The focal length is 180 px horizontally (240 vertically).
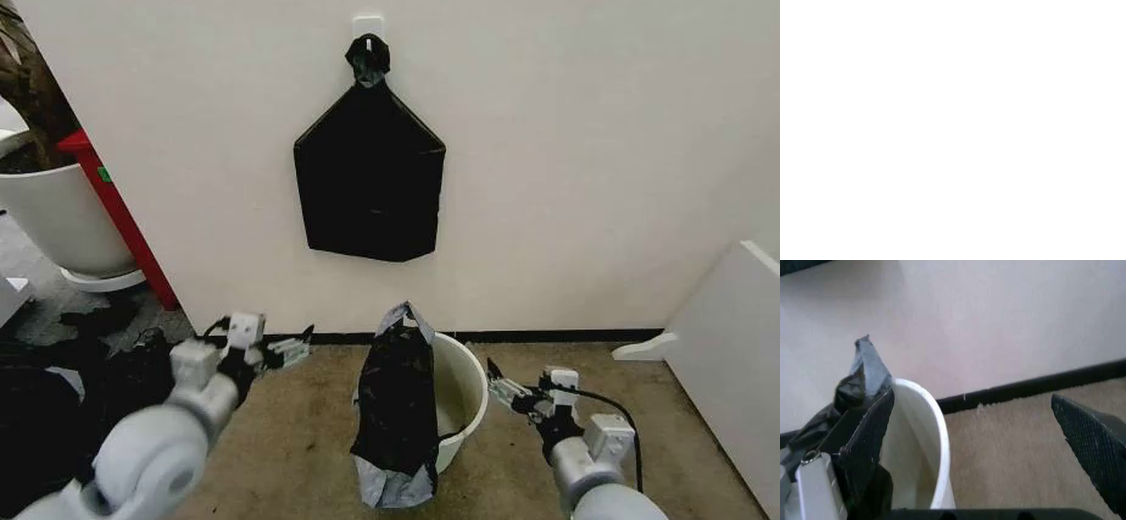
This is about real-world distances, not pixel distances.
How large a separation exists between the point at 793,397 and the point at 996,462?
64.9 centimetres

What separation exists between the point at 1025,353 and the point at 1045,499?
282 mm

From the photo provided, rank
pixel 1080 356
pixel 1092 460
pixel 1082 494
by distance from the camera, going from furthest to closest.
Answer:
pixel 1080 356 → pixel 1082 494 → pixel 1092 460

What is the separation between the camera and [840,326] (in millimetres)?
441

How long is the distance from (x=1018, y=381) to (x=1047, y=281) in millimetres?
225

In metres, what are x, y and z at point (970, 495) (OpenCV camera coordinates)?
(0.050, 0.198, 0.444)

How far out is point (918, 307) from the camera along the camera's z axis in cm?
41.9

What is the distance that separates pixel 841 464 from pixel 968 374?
1.554 ft

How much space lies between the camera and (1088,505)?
1.233 feet

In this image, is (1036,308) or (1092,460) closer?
(1092,460)

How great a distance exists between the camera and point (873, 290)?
1.308 ft

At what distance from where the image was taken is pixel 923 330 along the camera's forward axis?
451 millimetres

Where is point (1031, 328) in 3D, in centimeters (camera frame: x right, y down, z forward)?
(20.8, -12.2, 45.2)

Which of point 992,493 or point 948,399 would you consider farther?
point 948,399

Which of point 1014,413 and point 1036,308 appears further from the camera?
point 1014,413

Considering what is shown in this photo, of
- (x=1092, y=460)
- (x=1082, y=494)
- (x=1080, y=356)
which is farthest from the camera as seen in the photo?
(x=1080, y=356)

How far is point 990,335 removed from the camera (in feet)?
1.513

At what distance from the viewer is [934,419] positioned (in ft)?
0.823

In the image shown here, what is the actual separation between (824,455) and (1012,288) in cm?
43.1

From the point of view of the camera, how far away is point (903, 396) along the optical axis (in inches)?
12.35

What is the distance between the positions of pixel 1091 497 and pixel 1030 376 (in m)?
0.268

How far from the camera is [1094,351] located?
49.1 centimetres

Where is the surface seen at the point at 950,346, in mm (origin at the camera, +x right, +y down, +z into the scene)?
(0, -91, 476)
